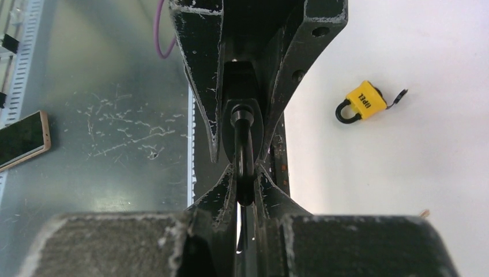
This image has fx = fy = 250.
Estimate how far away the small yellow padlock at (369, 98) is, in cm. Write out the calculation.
Physical span ≈ 4.6 cm
Edges: (362, 82), (376, 113)
Span in the image = √((376 - 362)² + (113 - 82)²) = 34 px
Depth = focal length · physical span / span in the image = 250 · 4.6 / 34 = 33.8 cm
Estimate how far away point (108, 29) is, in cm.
48.2
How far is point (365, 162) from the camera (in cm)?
34.8
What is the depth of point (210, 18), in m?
0.096
